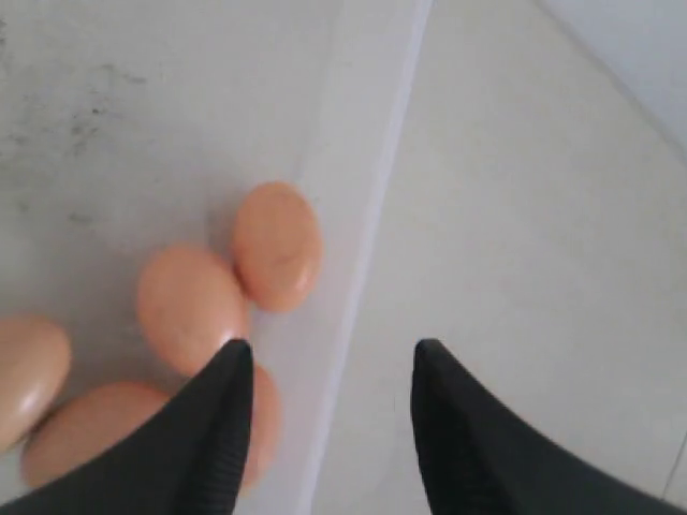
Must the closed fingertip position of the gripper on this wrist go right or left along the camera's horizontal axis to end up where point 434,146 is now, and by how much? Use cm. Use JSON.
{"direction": "right", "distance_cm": 5.4}

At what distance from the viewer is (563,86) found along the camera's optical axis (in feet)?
1.149

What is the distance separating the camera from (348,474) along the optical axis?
0.956 feet

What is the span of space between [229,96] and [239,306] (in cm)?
10.7

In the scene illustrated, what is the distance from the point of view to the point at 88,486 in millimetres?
65

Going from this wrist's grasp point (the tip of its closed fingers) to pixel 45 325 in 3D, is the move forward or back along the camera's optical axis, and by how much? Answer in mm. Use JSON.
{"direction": "forward", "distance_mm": 72}

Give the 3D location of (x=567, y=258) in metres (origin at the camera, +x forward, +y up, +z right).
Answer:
(0.358, -0.015, 0.152)

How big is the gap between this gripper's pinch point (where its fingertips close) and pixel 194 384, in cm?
3.7

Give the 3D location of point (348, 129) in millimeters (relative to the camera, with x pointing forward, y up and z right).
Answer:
(285, 57, 3)

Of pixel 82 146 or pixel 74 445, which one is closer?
pixel 74 445

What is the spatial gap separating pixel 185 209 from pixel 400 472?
191 mm

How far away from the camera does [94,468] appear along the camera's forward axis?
0.229 ft

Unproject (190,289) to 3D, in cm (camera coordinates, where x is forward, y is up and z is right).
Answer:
(20.4, -2.1, -5.8)

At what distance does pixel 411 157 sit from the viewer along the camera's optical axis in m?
0.302

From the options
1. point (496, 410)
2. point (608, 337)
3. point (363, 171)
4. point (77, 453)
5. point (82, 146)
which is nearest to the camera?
point (496, 410)

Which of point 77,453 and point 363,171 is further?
point 363,171

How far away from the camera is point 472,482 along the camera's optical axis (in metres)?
0.075

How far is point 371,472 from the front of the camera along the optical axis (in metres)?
0.297

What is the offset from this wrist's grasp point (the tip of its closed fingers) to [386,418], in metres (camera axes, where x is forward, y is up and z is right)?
(0.181, -0.072, 0.026)

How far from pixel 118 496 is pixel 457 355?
0.913ft

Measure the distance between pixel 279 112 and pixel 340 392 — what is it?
0.152m

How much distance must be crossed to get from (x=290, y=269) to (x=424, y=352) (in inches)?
4.91

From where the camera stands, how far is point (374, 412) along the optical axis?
29.8cm

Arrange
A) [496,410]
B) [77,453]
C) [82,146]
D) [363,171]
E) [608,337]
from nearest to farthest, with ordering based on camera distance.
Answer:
1. [496,410]
2. [77,453]
3. [82,146]
4. [363,171]
5. [608,337]

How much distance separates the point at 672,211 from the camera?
40.4cm

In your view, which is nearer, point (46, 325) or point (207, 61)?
point (46, 325)

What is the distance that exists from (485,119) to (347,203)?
0.108 meters
